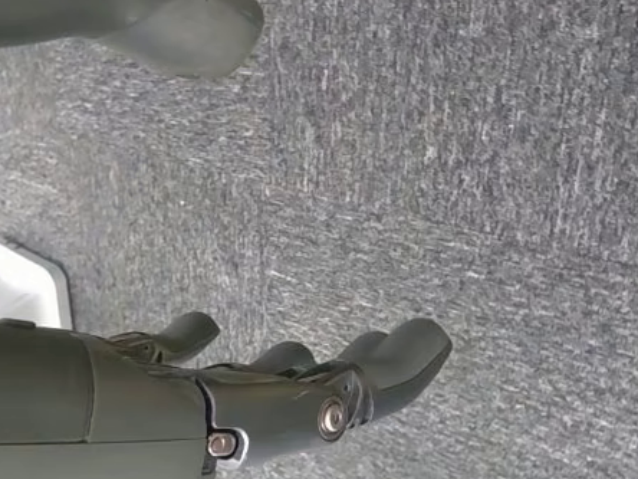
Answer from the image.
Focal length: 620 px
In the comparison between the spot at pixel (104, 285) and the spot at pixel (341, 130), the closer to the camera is the spot at pixel (341, 130).
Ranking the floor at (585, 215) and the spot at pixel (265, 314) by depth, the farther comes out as the spot at pixel (265, 314).
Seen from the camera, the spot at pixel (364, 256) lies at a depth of 74.6 cm.
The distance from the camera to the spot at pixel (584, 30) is 54.5 cm.
